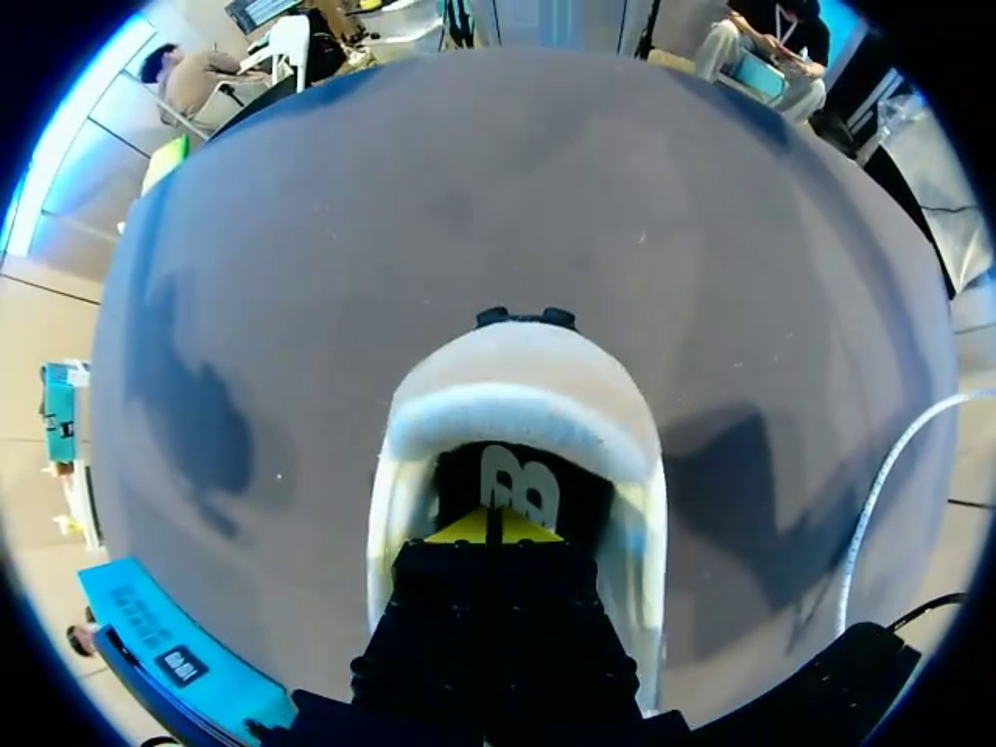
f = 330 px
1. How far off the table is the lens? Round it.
Approx. 6 inches
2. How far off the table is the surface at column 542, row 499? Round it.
Approx. 2 inches
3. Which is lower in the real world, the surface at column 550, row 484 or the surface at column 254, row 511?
The surface at column 254, row 511
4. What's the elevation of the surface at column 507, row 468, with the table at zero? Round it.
Approx. 2 inches
